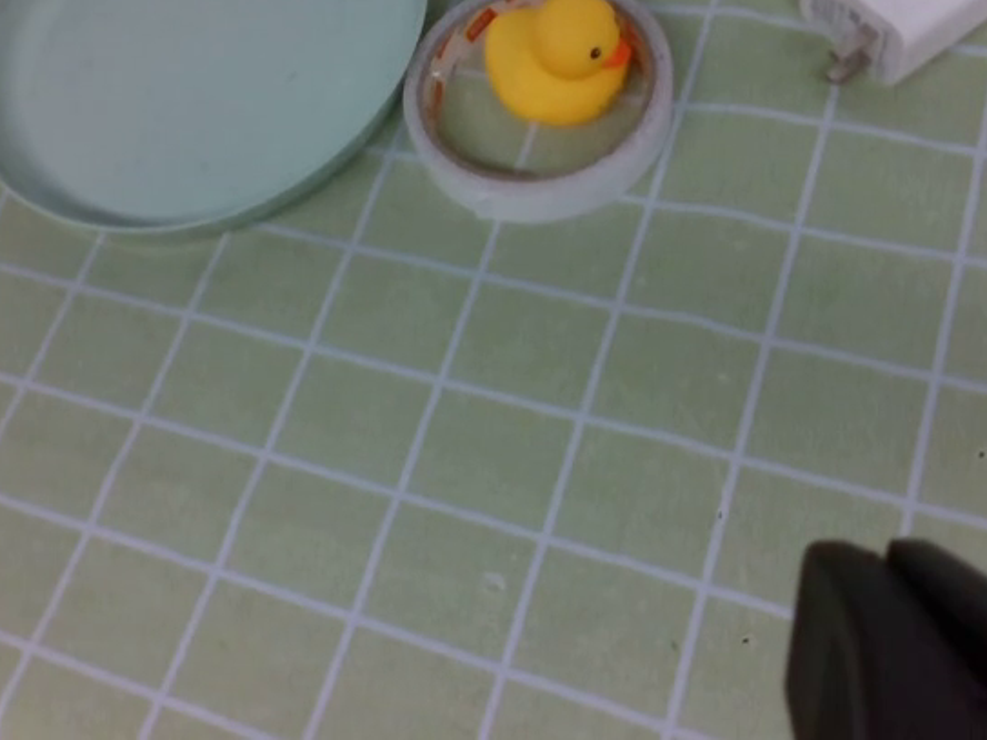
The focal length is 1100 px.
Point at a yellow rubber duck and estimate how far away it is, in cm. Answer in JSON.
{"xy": [557, 53], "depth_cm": 33.5}
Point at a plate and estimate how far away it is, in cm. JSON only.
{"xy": [193, 40], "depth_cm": 40.9}
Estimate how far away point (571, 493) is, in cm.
31.1
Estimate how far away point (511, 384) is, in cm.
32.9
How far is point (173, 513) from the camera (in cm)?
33.1
